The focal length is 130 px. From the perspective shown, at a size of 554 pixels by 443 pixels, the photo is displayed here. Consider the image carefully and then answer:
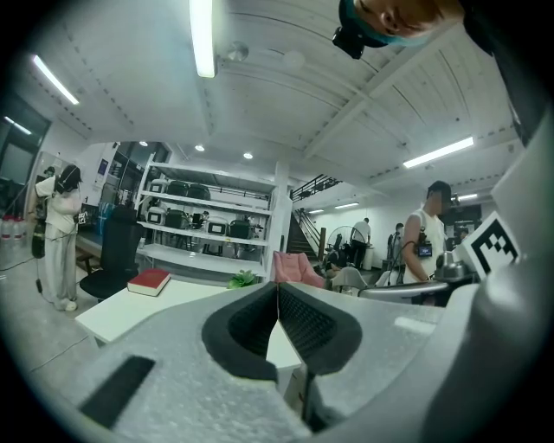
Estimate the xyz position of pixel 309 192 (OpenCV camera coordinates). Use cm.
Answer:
(172.3, -140.2, 681.7)

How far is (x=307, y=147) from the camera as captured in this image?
7.845ft

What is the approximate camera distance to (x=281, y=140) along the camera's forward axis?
2360mm

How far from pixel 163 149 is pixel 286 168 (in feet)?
23.672

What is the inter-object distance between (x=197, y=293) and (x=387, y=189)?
493.5cm

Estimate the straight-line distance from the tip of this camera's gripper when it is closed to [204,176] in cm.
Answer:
208.1

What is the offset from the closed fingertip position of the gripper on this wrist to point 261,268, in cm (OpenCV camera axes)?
(-24.5, 71.8, 181.2)

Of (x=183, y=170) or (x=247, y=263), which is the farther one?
(x=247, y=263)

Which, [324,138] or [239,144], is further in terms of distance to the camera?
[239,144]

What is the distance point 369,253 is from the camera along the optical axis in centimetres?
365.6

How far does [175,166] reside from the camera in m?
1.445

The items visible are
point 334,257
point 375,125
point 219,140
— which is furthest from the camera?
point 334,257

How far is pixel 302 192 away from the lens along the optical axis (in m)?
7.204

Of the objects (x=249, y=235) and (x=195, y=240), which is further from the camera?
(x=195, y=240)

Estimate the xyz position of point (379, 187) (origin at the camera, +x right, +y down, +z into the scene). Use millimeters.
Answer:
(2992, -917, 3203)

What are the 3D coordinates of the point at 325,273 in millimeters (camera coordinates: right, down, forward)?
(1161, 1350, 2937)

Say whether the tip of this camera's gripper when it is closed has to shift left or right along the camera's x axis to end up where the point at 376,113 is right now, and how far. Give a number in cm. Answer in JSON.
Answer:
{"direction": "right", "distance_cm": 137.3}

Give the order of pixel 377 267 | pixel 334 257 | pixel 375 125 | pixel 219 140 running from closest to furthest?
pixel 375 125
pixel 219 140
pixel 334 257
pixel 377 267

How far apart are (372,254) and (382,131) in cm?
366.2

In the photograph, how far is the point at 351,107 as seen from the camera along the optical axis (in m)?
1.227

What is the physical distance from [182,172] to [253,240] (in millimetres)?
1483

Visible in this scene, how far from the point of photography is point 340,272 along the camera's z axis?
5.629 feet

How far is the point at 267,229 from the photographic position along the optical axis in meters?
2.293

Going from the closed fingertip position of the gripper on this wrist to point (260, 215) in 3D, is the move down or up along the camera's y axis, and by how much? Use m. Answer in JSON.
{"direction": "up", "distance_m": 0.098}

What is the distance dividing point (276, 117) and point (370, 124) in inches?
57.84

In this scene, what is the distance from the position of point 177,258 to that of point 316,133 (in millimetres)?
2966

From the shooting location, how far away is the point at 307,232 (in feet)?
20.258
